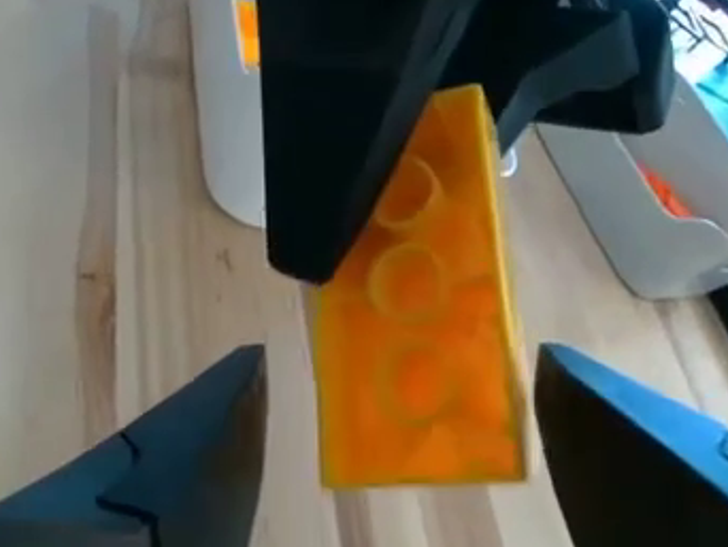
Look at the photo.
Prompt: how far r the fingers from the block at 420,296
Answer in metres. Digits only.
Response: 0.014

